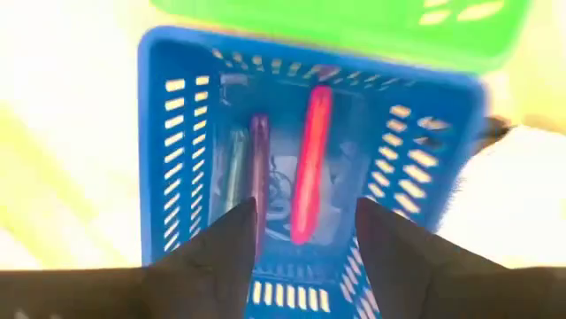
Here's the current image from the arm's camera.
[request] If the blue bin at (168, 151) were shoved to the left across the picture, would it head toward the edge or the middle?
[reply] the edge
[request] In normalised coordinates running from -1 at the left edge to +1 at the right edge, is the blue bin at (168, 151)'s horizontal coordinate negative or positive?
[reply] negative
